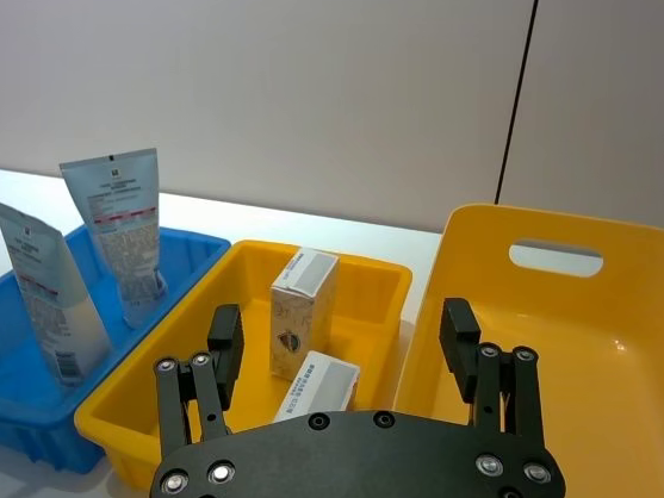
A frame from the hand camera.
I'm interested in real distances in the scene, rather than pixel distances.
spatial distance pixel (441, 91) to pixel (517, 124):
9cm
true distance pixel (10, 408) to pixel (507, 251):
40cm
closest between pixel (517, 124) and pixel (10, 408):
Pixel (10, 408)
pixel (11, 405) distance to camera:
30cm
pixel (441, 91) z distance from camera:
50cm
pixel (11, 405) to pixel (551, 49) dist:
53cm
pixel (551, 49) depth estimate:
45cm
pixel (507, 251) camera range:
42cm
